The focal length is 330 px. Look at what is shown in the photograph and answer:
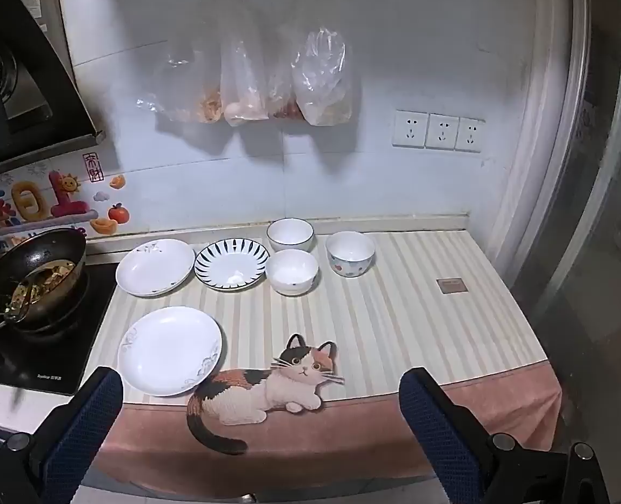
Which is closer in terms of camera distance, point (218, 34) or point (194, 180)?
point (218, 34)

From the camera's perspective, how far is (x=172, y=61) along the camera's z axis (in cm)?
50.8

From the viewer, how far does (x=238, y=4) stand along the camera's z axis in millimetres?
490

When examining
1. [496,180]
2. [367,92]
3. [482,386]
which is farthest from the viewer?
[496,180]

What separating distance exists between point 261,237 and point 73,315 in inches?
20.48

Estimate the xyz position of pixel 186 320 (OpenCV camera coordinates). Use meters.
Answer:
(-0.258, 0.143, 0.656)

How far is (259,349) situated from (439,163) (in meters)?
0.644

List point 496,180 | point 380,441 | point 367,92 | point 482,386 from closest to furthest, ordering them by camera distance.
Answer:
1. point 380,441
2. point 482,386
3. point 367,92
4. point 496,180

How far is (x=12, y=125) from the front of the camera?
48.8 cm

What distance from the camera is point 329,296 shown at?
28.80 inches

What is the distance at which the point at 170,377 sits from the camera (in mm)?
546

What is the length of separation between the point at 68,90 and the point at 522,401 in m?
1.064

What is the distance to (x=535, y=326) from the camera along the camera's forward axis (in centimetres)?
77.5

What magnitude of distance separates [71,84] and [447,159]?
0.882 metres

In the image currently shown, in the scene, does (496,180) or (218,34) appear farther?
(496,180)

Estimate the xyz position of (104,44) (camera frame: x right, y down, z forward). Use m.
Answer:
(-0.412, -0.458, 0.508)

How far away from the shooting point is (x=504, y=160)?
0.806 m

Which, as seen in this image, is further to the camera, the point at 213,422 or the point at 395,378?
the point at 395,378

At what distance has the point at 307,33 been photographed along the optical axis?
0.501 metres

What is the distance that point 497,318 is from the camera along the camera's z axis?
68.8 cm

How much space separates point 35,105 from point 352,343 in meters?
0.840

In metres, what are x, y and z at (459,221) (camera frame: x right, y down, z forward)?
(0.454, -0.097, 0.941)

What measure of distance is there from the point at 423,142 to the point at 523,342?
531 millimetres
